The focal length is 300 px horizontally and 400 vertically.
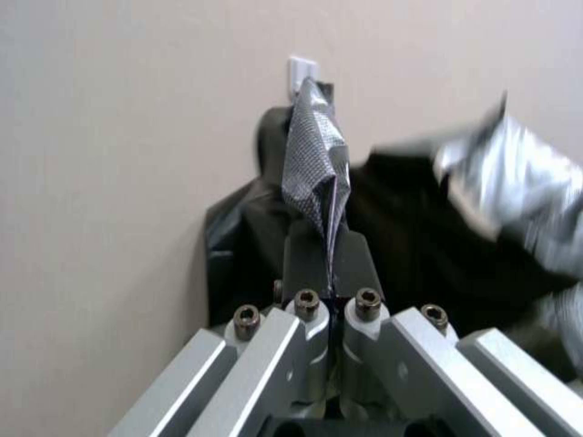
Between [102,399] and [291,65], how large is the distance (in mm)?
391

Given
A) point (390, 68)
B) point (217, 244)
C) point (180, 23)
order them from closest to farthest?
point (217, 244) → point (180, 23) → point (390, 68)

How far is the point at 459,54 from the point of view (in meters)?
0.54

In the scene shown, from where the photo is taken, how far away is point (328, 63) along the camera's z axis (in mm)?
443

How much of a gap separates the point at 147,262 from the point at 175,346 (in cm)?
8.4

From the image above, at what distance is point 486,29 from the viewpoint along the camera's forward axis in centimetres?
57.1

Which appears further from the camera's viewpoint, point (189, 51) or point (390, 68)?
point (390, 68)

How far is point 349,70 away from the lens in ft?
1.50

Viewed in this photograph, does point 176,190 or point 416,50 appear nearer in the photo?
point 176,190

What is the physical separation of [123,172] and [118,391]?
0.625 feet

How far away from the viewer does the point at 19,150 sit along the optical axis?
0.31 meters

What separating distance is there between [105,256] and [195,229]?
10.0cm

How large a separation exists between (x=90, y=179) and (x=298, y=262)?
12.39 inches

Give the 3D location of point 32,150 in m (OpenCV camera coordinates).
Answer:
(-0.280, -0.057, 0.315)

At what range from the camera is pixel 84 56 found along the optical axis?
333 mm

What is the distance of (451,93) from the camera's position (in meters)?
0.54

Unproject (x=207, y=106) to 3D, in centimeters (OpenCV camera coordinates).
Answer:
(-10.9, -11.0, 37.9)

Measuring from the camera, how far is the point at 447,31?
533mm

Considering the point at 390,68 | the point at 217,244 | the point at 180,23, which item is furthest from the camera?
the point at 390,68

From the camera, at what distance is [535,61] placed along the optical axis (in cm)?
62.6

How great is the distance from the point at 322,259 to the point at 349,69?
0.39 m

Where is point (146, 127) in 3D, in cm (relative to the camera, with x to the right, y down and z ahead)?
(-17.6, -8.5, 35.4)
